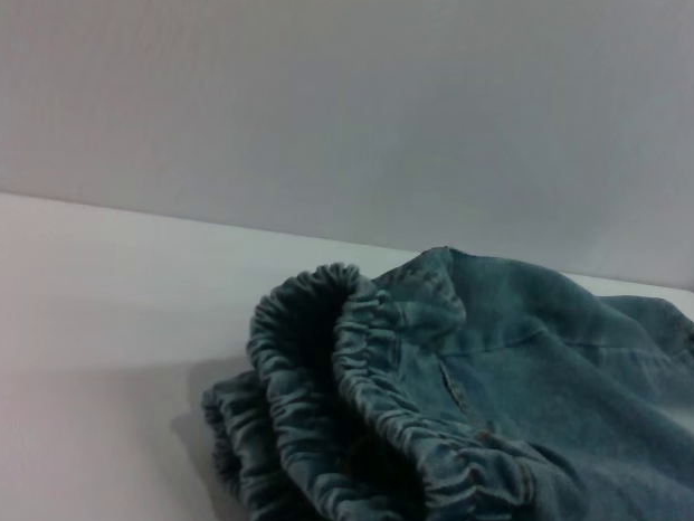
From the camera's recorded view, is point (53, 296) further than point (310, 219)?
No

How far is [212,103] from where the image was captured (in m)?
0.36

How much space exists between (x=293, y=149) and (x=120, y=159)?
0.10 meters

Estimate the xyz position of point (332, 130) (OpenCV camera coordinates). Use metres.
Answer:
(-0.009, -0.079, 0.410)

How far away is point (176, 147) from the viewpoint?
1.223ft

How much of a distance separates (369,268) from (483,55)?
0.16 metres

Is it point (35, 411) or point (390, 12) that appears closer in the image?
point (35, 411)

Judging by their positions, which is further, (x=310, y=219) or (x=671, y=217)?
(x=671, y=217)

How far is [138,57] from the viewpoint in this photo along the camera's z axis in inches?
13.03

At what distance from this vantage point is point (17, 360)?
0.866ft

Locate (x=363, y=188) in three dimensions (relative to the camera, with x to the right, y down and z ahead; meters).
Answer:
(0.011, -0.048, 0.455)

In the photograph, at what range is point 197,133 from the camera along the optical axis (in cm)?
37.3

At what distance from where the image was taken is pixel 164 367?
0.30 meters

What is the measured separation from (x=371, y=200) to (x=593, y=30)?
180mm

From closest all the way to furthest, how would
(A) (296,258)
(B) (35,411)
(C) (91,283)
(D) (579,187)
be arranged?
1. (B) (35,411)
2. (C) (91,283)
3. (A) (296,258)
4. (D) (579,187)

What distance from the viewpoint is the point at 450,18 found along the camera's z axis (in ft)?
1.28

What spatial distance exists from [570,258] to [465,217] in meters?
0.16

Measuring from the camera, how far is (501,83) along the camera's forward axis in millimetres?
442

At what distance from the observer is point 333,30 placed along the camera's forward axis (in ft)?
1.20

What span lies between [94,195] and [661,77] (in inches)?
16.01

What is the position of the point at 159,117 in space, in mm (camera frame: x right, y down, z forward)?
(-98, -75, 357)

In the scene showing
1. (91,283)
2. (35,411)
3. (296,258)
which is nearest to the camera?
(35,411)

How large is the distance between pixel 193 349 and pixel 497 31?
26.0 cm
